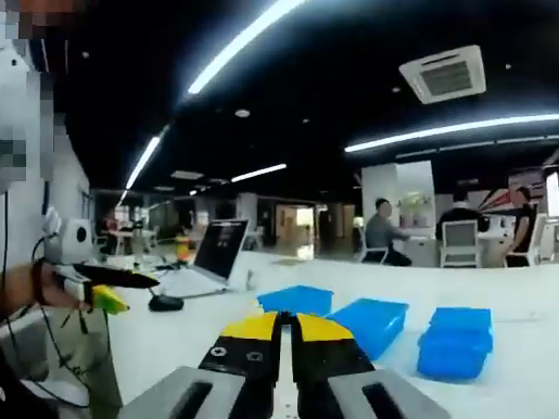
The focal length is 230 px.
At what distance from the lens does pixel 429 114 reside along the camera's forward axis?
2.62 m

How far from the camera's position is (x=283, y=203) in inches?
192.73

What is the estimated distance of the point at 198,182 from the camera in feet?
17.74

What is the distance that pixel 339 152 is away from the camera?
4.48 meters

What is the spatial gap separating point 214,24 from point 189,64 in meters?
0.68

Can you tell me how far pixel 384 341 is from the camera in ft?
1.00

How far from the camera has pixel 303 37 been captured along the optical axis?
1.68 metres

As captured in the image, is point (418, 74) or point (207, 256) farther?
point (418, 74)

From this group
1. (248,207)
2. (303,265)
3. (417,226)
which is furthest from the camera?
(248,207)

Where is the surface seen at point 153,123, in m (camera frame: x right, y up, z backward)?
(-2.147, 1.453, -3.273)

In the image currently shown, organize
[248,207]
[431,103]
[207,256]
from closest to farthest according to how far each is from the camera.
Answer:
[207,256] < [431,103] < [248,207]

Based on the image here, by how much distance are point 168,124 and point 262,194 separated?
2518 millimetres

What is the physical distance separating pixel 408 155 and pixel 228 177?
4.08 meters

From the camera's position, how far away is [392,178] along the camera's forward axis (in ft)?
13.27

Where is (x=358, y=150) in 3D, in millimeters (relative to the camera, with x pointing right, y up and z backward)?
(1632, 1221, -4426)

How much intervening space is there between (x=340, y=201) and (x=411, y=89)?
276.5 cm

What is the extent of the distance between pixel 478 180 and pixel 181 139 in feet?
19.69

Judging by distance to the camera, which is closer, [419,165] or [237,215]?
[419,165]

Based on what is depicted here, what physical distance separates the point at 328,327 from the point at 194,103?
3401 mm

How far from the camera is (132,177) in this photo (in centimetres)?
516.6

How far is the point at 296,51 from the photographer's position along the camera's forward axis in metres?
1.89

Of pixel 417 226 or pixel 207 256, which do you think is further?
pixel 417 226

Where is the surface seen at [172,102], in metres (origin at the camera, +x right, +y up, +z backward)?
(-1.540, 1.514, -2.753)
